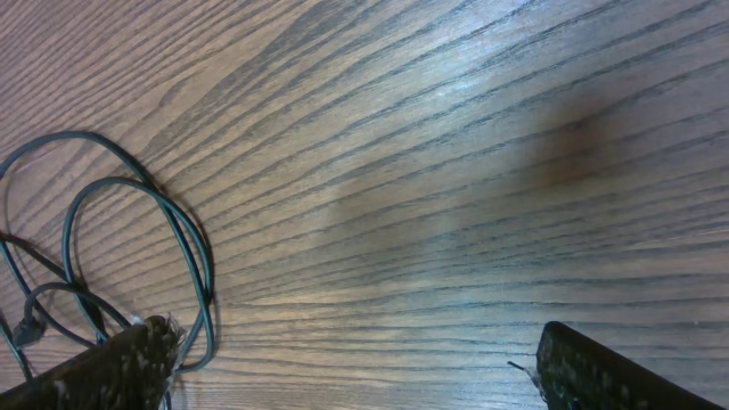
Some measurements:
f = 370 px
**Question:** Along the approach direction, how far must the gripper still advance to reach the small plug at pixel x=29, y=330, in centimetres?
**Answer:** 15.9cm

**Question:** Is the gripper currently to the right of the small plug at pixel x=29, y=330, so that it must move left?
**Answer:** yep

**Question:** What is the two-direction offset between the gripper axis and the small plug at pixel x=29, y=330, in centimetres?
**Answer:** left 27.6cm / down 15.1cm

